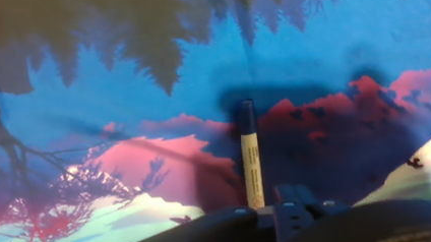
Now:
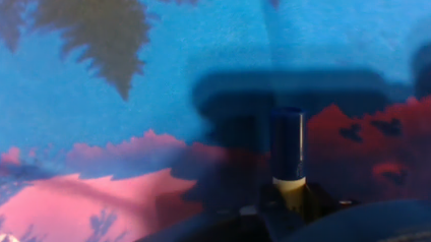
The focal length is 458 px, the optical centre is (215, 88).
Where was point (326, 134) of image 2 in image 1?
[282, 115]
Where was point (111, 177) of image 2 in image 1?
[162, 138]
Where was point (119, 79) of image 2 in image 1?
[166, 85]
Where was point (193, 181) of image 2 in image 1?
[207, 141]
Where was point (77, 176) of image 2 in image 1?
[144, 137]
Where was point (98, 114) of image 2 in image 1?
[154, 104]
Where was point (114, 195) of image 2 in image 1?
[164, 149]
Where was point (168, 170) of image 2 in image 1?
[193, 135]
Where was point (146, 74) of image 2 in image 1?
[181, 82]
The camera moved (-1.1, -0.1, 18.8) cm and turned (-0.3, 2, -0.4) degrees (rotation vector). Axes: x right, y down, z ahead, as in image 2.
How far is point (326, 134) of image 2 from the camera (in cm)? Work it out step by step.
Same point in image 1: (282, 115)
Lens distortion: small
Without the rotation = (282, 115) rotated by (0.3, -2, 0.4) degrees = (266, 113)
Disparity in x = 266 - 326 = -60 px
Pixels from centre = 266 - 215 = 51 px
Depth = (focal length × move right - pixels from centre × move ahead) / disparity = (458 × (-1.1) - 51 × 18.8) / (-60) = (-503.8 - 958.8) / (-60) = -1462.6 / (-60) = 24.4 cm
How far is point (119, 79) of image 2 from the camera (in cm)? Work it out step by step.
Same point in image 1: (166, 85)
Lens distortion: small
Without the rotation = (166, 85) rotated by (0.3, -2, 0.4) degrees = (150, 82)
Disparity in x = 150 - 119 = 31 px
Pixels from centre = 150 - 215 = -65 px
Depth = (focal length × move right - pixels from centre × move ahead) / disparity = (458 × (-1.1) - (-65) × 18.8) / 31 = (-503.8 - (-1222)) / 31 = 718.2 / 31 = 23.2 cm
